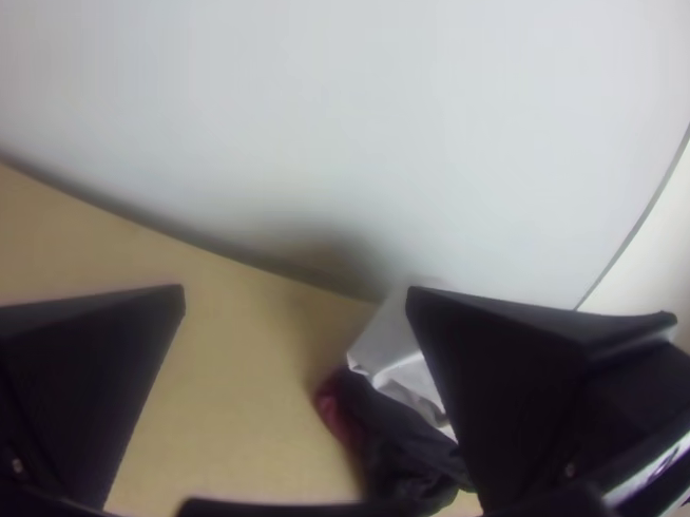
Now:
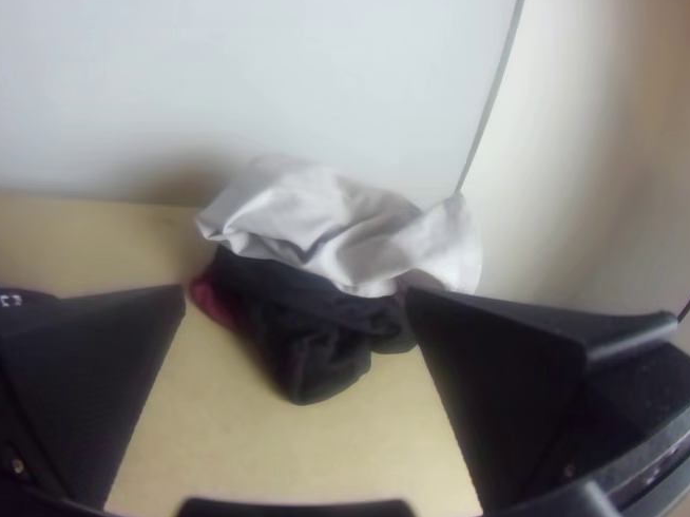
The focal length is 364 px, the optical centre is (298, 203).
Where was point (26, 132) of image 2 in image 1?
[162, 156]
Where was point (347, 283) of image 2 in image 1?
hidden
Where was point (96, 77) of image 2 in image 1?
[252, 126]
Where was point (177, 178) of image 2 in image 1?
[316, 245]
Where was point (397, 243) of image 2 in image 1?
hidden
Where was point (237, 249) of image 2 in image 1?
[377, 385]
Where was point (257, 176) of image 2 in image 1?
hidden
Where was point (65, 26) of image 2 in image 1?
[225, 62]
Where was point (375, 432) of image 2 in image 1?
out of view
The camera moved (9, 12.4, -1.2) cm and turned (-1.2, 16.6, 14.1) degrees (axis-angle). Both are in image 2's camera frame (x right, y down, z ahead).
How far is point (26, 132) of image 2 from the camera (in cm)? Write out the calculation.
In image 1: (162, 156)
Lens distortion: too large to triangulate
Depth by eye ≈ 54.7 cm
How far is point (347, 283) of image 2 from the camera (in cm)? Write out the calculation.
In image 1: hidden, so can't triangulate
Depth by eye ≈ 33.7 cm
